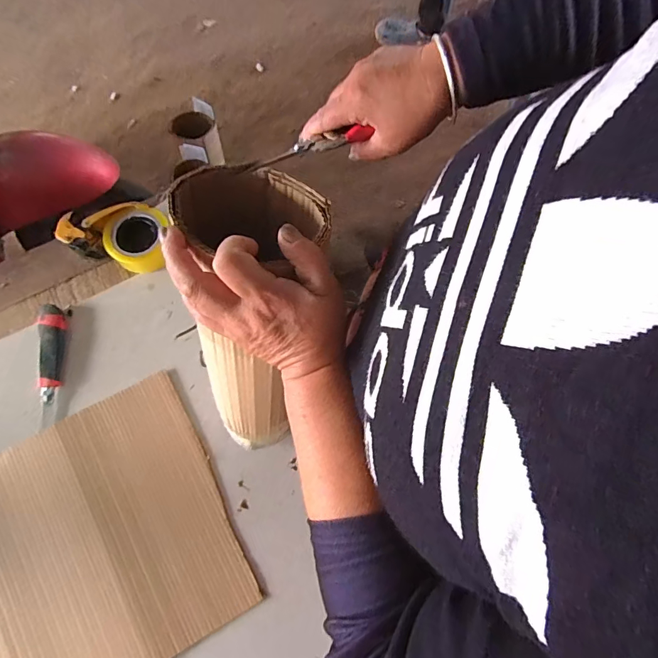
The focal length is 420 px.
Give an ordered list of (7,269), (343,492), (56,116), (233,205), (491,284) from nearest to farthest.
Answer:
(491,284)
(343,492)
(233,205)
(7,269)
(56,116)

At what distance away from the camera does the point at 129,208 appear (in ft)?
2.443

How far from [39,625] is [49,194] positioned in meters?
0.908

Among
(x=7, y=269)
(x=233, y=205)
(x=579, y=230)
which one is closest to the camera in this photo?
(x=579, y=230)

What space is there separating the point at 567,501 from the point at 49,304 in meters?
0.831

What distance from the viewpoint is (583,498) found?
14.8cm

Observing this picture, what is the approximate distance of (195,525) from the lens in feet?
2.208

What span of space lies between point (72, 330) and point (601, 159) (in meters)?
0.809

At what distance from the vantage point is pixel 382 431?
0.241 meters

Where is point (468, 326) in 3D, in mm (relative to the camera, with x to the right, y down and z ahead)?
(70, -1, 210)

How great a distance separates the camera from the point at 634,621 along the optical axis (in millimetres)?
128

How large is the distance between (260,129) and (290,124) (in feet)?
0.374

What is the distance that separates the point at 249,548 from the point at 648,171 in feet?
2.300

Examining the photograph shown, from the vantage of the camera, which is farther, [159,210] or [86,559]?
[159,210]

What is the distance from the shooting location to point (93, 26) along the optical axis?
174.7cm

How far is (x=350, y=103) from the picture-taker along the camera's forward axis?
1.170 ft

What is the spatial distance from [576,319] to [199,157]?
47.42 inches

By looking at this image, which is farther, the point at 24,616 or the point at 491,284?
the point at 24,616

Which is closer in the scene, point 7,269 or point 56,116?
point 7,269

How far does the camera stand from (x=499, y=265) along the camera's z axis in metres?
0.205

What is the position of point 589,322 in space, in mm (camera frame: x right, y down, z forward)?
(102, -3, 164)

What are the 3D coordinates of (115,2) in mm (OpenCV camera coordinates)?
(-882, -1352, 1729)

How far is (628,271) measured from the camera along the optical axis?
158 mm
